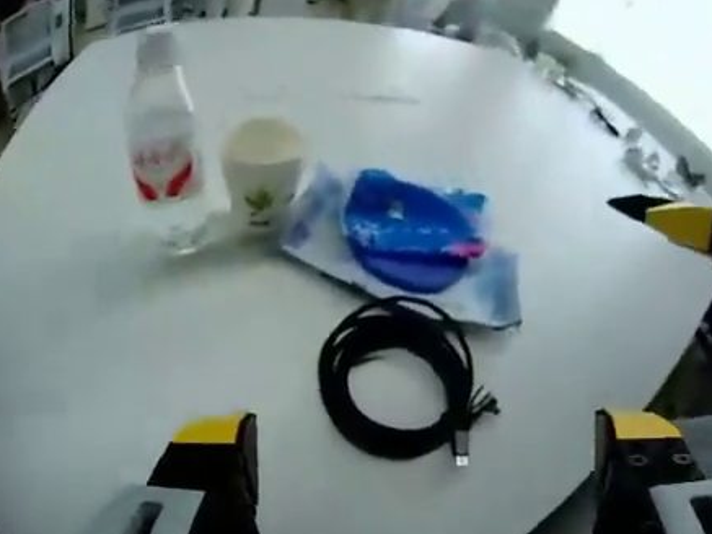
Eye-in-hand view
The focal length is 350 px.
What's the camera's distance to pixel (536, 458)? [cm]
Approximately 20.9 centimetres

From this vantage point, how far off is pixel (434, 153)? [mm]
Approximately 443 millimetres

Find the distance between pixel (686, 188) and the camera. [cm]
Approximately 83.8 centimetres

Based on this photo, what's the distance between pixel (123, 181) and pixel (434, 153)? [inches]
Approximately 15.5 inches

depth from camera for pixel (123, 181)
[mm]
Approximately 309 millimetres

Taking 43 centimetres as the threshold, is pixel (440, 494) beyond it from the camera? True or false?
False

